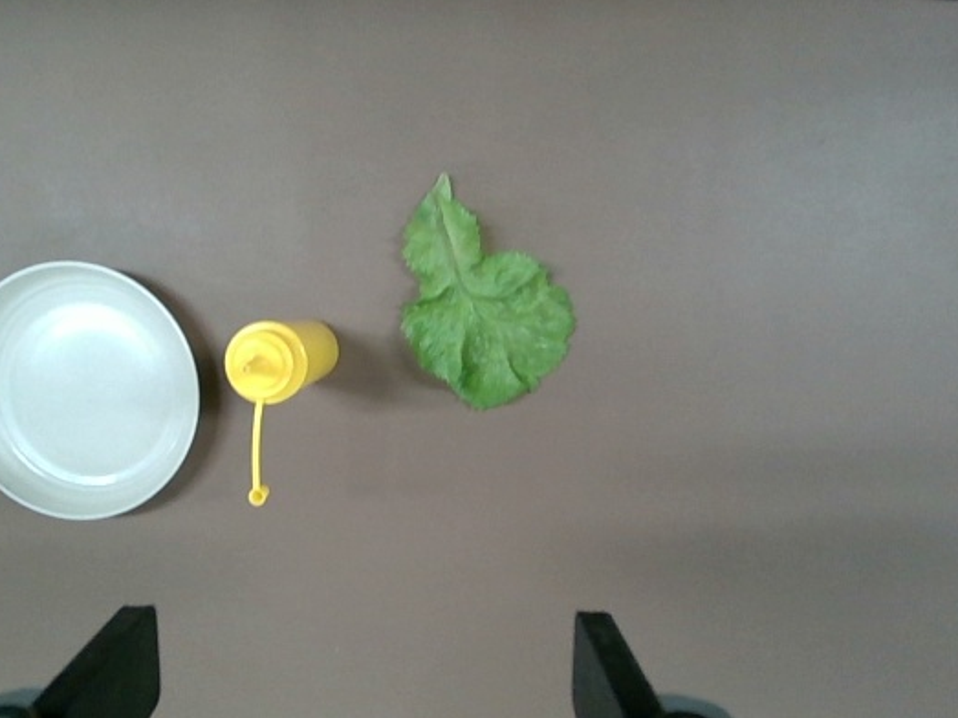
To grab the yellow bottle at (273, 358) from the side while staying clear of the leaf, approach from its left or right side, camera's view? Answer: left
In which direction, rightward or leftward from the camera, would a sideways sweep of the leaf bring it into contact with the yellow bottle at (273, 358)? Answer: leftward
